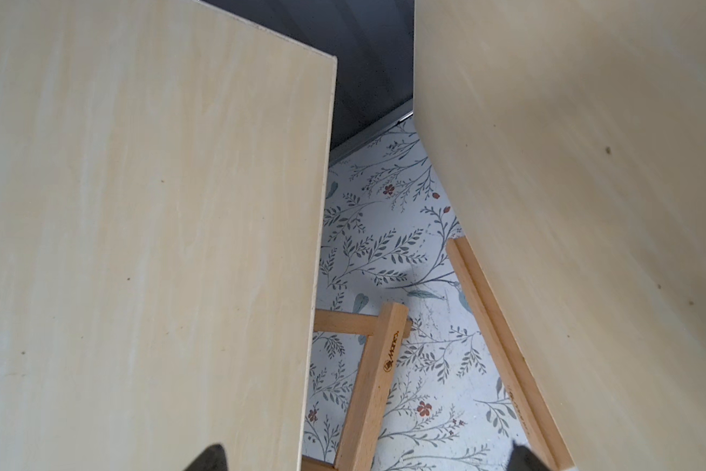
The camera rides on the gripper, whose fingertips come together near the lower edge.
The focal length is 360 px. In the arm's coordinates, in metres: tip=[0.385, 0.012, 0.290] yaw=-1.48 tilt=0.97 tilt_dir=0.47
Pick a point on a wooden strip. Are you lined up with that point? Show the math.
Wooden strip: at (366, 409)
Where the gripper would land, going straight down: (521, 443)
Gap right in the picture ≈ -0.122 m
Gap up in the picture ≈ 0.025 m
Picture right, in the arm's axes = (cos(yaw), sin(yaw)) = (cos(-1.48), sin(-1.48)) = (0.091, -0.996)
Picture up, in the arm's axes = (-sin(yaw), cos(yaw)) = (0.996, 0.091)
Move = gap right · picture right + gap up · picture up = -0.122 · (0.091, -0.996) + 0.025 · (0.996, 0.091) = (0.014, 0.124) m
New position = tip + move = (0.385, 0.012) + (0.014, 0.124) = (0.399, 0.136) m
Length of the move = √(0.014² + 0.124²) = 0.125 m
Lined up (within 0.02 m)? 0.125 ≥ 0.02, so no
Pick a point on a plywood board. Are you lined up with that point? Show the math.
Plywood board: at (100, 128)
Where the gripper would land, going straight down: (521, 443)
Gap right in the picture ≈ -0.135 m
Gap up in the picture ≈ 0.136 m
Picture right, in the arm's axes = (cos(yaw), sin(yaw)) = (cos(-1.48), sin(-1.48)) = (0.091, -0.996)
Picture up, in the arm's axes = (-sin(yaw), cos(yaw)) = (0.996, 0.091)
Move = gap right · picture right + gap up · picture up = -0.135 · (0.091, -0.996) + 0.136 · (0.996, 0.091) = (0.123, 0.147) m
New position = tip + move = (0.385, 0.012) + (0.123, 0.147) = (0.508, 0.159) m
Length of the move = √(0.123² + 0.147²) = 0.192 m
Lined up (within 0.02 m)? 0.192 ≥ 0.02, so no
